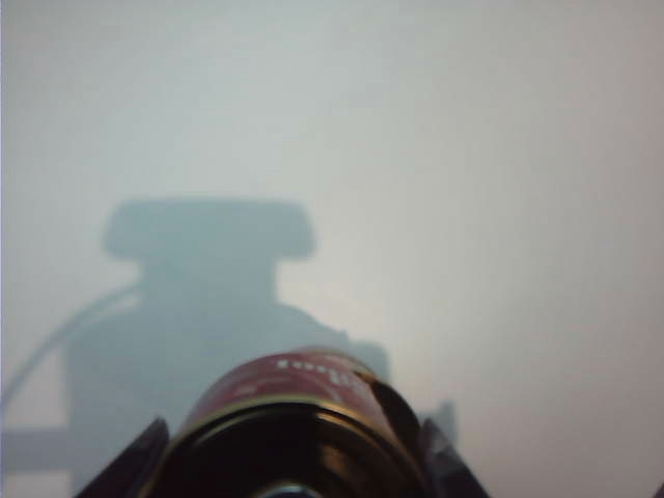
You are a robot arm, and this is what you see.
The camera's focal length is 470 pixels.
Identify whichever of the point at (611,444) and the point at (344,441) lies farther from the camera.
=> point at (611,444)
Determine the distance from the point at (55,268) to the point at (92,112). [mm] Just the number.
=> 68
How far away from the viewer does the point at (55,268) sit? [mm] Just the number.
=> 192
